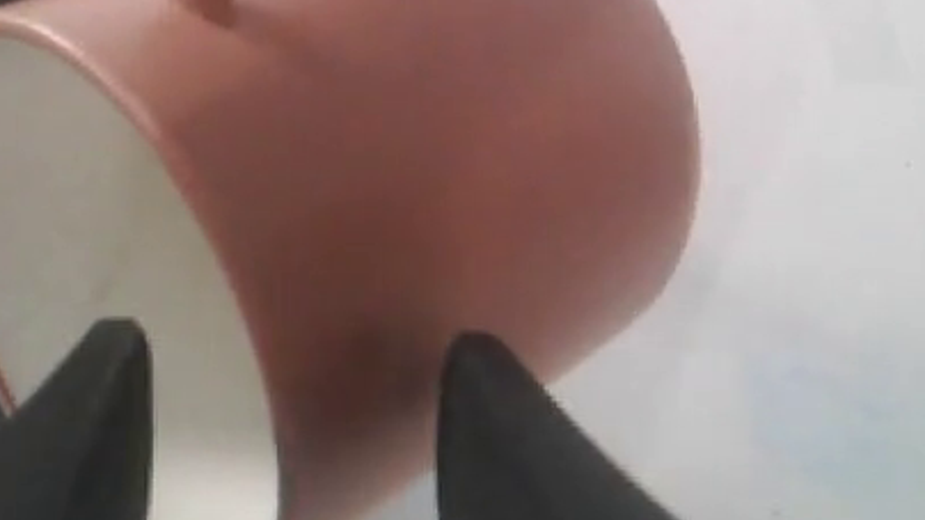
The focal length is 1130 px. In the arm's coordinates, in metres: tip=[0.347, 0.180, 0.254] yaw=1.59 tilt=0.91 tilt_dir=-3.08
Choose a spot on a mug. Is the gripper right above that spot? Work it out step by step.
Mug: at (449, 124)
Where the gripper would land: (301, 423)
Error right in the image ≈ 0.017 m
Error up in the image ≈ 0.034 m
Image right, in the arm's axes = (cos(yaw), sin(yaw)) = (cos(1.59), sin(1.59)) = (-0.019, 1.000)
Image up, in the arm's axes = (-sin(yaw), cos(yaw)) = (-1.000, -0.019)
Move = error right * image right + error up * image up = 0.017 * (-0.019, 1.000) + 0.034 * (-1.000, -0.019) = (-0.034, 0.016) m
New position = tip + move = (0.347, 0.180) + (-0.034, 0.016) = (0.313, 0.196) m
Distance to move = sqrt((-0.034)^2 + 0.016^2) = 0.038 m
Lined up (within 0.02 m)? 0.038 >= 0.02, so no
